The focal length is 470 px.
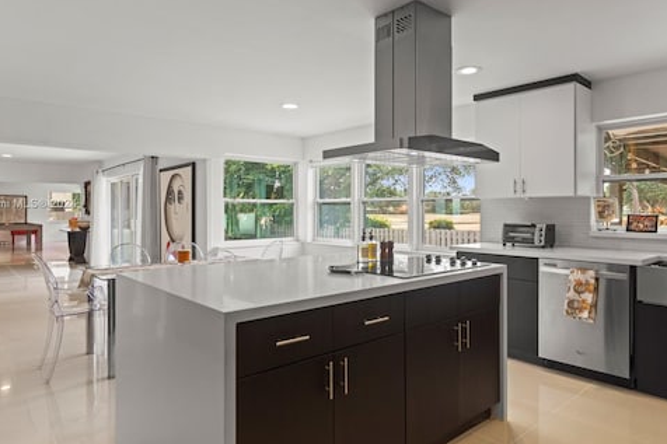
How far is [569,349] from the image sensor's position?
11.9 ft

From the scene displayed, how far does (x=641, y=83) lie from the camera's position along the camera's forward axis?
371 centimetres

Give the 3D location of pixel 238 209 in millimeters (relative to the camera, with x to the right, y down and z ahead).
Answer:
(-1346, -186, 6737)

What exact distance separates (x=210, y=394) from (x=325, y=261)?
1.51 m

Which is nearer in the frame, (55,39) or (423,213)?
(55,39)

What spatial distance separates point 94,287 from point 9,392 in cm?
107

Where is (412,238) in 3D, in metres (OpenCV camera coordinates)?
(0.95, 0.20, 5.57)

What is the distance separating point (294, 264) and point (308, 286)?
2.88ft

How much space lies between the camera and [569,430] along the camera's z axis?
2757 mm

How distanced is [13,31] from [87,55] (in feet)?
1.67

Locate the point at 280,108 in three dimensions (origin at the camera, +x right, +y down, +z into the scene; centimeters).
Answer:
(-57, -125, 510)

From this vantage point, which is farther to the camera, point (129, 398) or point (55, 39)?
point (55, 39)

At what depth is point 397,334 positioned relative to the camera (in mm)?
2239

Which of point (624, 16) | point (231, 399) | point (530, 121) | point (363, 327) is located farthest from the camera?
point (530, 121)

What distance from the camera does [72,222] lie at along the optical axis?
432 inches

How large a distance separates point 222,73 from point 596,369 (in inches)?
146

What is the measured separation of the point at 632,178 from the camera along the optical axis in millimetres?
3942

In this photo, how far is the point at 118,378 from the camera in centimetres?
248

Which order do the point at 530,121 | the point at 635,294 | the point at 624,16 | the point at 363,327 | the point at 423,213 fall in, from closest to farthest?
the point at 363,327, the point at 624,16, the point at 635,294, the point at 530,121, the point at 423,213

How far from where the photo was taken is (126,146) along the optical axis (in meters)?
5.39

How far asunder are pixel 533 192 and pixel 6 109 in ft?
16.5

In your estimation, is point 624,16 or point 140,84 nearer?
point 624,16

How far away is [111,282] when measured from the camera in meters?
3.83
